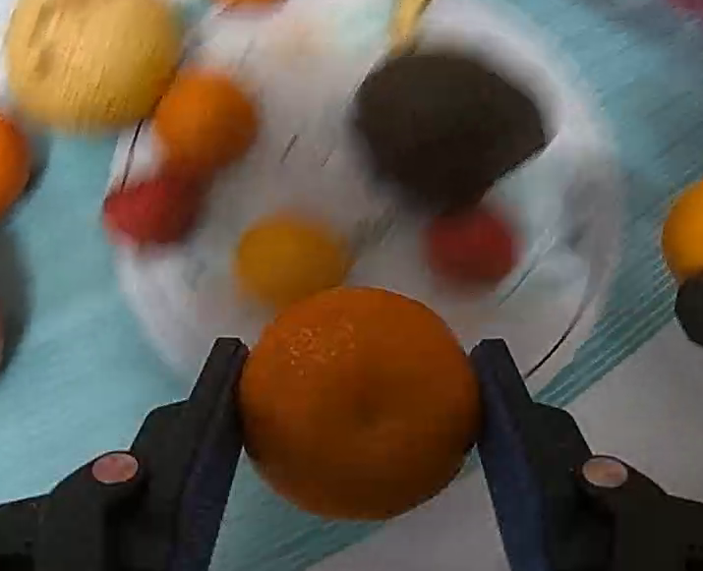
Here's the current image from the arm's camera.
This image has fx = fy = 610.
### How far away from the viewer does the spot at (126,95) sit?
185 mm

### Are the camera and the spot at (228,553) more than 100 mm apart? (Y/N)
Y

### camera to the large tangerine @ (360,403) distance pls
99 mm

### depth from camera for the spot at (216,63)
238 mm

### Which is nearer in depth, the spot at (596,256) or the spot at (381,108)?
The spot at (381,108)

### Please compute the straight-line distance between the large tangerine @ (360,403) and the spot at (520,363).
131 mm

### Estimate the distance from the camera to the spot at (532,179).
235 mm

